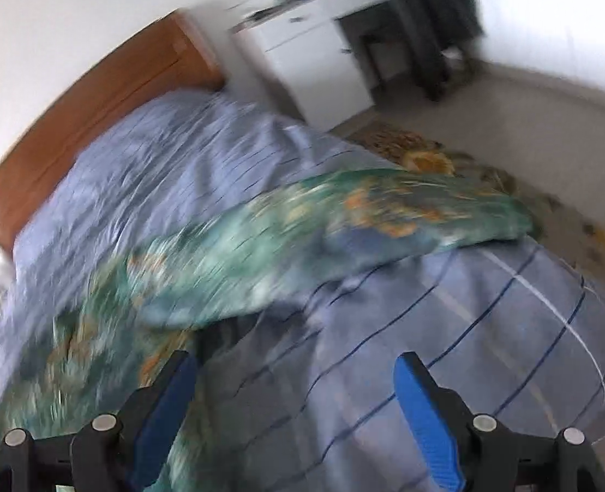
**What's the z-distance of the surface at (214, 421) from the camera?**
24.8cm

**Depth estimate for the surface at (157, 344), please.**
33.8cm

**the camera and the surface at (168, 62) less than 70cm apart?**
nope

